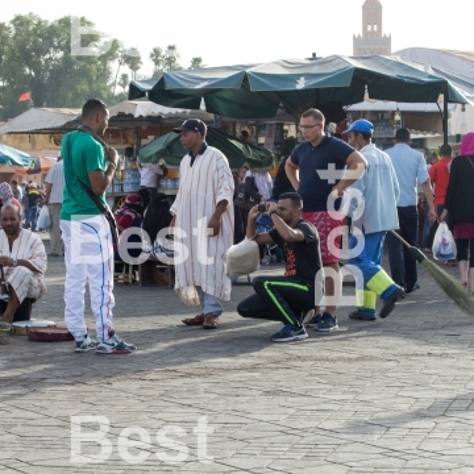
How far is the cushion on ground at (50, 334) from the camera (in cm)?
975.8
